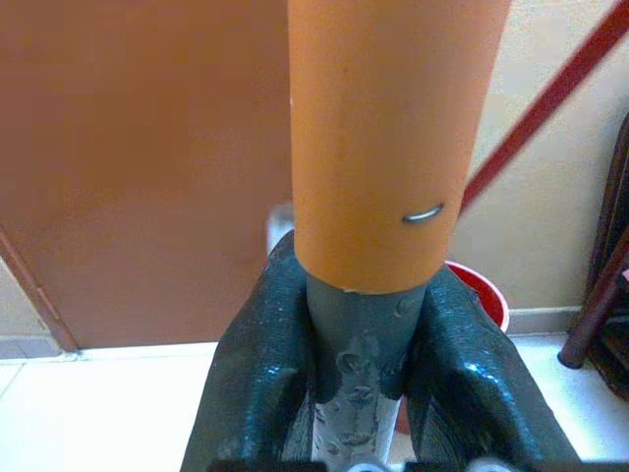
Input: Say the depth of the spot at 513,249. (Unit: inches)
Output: Approximately 34.6 inches.
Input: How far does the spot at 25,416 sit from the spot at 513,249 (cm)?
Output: That's roughly 113.6 centimeters.
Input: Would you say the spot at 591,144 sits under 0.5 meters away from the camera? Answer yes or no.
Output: no
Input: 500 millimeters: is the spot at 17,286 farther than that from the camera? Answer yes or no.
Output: yes
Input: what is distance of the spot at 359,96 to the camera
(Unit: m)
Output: 0.054 meters or so.
